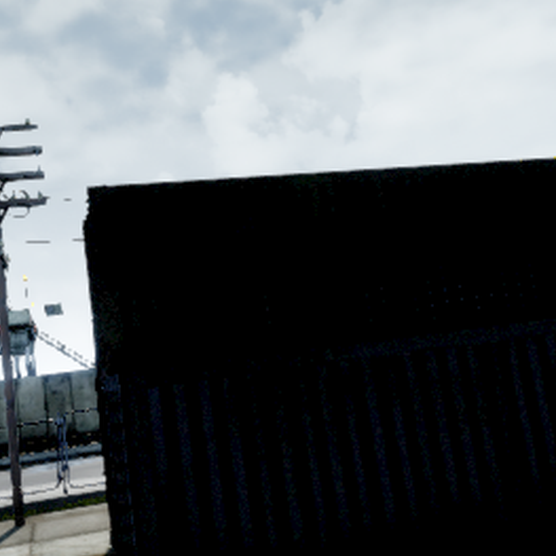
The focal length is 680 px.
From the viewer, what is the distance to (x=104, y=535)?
12.9 meters

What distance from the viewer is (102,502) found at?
16595 millimetres

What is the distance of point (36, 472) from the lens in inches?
976

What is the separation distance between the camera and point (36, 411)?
30.4 meters

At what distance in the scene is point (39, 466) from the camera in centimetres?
2664

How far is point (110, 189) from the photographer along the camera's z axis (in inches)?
416

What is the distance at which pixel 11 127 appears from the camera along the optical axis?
1594cm
